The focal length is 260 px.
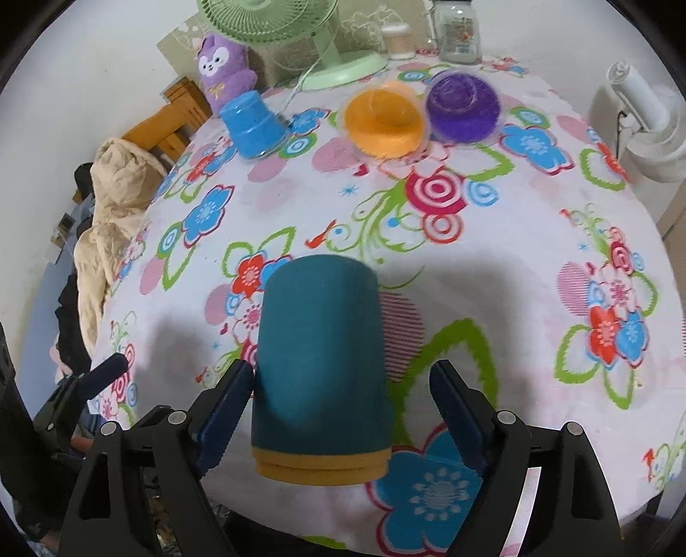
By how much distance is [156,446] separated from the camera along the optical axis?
2.09 inches

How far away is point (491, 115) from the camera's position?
171 mm

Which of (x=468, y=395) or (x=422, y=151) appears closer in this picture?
(x=468, y=395)

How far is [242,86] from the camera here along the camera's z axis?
0.397 meters

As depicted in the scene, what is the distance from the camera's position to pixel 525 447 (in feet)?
0.172

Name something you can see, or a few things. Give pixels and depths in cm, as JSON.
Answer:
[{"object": "dark teal cup", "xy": [320, 364], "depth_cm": 10.3}, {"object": "flowered tablecloth", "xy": [493, 279], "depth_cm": 14.6}]

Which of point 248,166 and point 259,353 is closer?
point 259,353

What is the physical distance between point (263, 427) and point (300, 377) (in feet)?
0.094

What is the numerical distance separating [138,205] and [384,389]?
0.850m

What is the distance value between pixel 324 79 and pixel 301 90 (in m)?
0.060

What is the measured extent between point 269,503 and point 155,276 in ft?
0.928

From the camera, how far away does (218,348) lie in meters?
0.192

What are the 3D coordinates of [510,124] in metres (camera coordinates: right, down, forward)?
(0.182, -0.181, 0.195)

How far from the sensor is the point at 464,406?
0.258ft

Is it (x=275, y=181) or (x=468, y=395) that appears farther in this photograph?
(x=275, y=181)

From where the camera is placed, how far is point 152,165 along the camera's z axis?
0.612 meters

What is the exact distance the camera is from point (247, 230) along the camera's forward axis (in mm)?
237

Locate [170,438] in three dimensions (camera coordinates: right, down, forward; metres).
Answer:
(-0.051, 0.043, 0.058)
